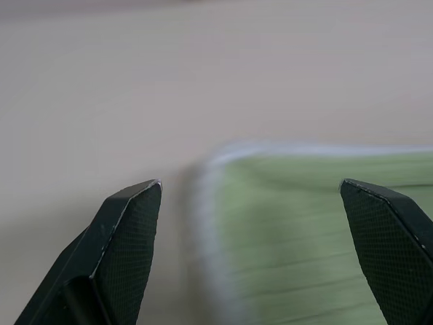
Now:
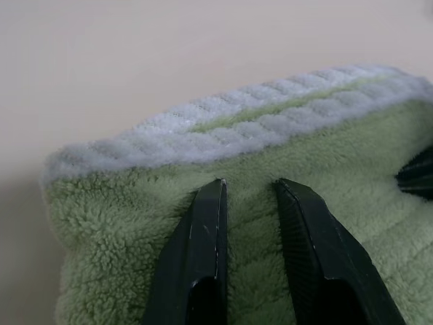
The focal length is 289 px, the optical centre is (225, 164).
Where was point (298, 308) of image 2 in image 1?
on the gripper
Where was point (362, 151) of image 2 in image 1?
out of view
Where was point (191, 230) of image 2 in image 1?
on the gripper
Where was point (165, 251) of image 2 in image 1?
on the gripper
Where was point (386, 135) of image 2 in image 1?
out of view
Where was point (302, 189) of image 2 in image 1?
on the gripper
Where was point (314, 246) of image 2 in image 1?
on the gripper
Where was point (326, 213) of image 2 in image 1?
on the gripper
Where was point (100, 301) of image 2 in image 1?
out of view
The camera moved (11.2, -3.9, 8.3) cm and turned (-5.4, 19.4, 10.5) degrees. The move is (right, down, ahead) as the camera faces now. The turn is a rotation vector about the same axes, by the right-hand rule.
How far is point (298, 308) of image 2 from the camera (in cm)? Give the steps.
In image 1: it moves with the camera, so can't triangulate
Depth by eye ≈ 7.1 cm
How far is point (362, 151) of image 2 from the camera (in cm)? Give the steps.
In image 1: out of view, so can't triangulate
Depth by eye ≈ 11.3 cm
